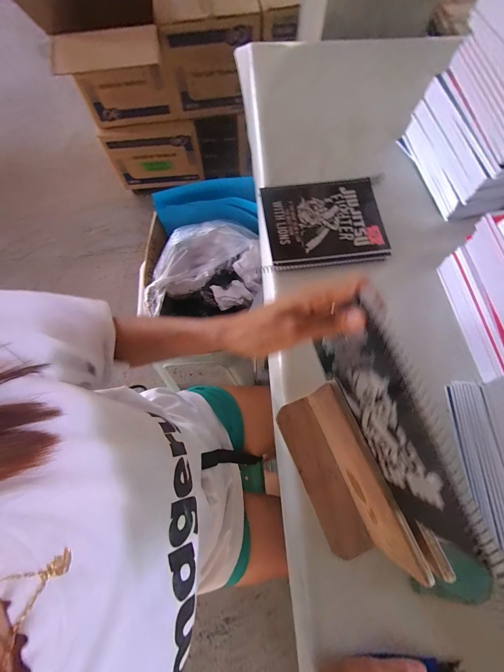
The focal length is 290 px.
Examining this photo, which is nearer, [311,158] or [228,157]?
[311,158]

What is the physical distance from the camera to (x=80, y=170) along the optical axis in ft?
4.930

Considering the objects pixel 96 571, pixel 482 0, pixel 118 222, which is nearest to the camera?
pixel 96 571

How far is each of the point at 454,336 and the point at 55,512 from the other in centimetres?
53.1

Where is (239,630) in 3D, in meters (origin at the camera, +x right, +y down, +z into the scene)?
(-0.041, 0.982, 0.927)

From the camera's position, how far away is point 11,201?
1.511 meters

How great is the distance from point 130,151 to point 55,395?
1.292m

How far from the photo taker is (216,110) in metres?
1.094

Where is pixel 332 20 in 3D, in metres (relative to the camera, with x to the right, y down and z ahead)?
(0.180, -0.702, 0.656)

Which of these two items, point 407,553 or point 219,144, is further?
point 219,144

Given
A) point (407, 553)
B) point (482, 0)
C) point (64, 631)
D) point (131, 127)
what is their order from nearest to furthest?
point (64, 631)
point (407, 553)
point (482, 0)
point (131, 127)

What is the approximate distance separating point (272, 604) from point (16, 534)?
3.781ft

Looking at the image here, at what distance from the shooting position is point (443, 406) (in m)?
0.415

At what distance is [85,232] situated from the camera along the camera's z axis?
1.384 metres

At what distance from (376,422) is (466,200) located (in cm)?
40.1

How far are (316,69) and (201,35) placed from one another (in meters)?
0.534

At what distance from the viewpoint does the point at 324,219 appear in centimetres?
48.3

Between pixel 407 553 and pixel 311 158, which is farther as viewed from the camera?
pixel 311 158

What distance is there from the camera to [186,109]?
3.506 feet

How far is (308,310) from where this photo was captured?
22.9 centimetres

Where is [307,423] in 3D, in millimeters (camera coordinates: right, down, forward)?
(75, 119, 382)

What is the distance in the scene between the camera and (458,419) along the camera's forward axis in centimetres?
39.4

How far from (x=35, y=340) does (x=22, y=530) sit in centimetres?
12.3
